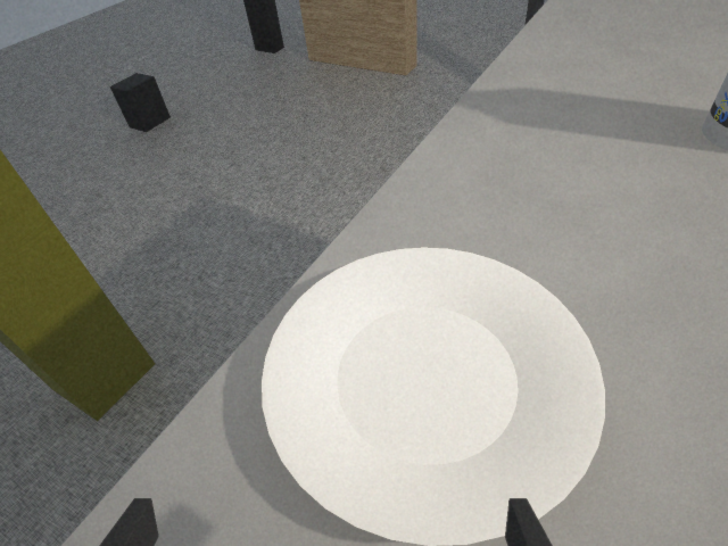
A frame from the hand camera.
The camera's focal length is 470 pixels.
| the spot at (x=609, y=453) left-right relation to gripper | right |
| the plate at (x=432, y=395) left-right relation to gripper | right |
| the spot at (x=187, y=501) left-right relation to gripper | left |
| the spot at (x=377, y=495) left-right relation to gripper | right |
